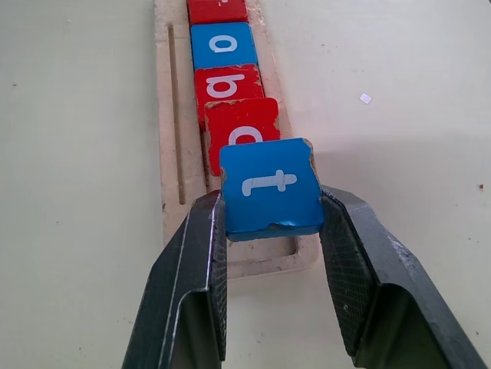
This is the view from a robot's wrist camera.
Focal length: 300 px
Determine the physical width of the blue block at (271, 191). Use mm. Leave out the unit.
Answer: 30
Report the depth value at the blue block at (271, 191). Use mm. Leave out the unit.
Answer: 94
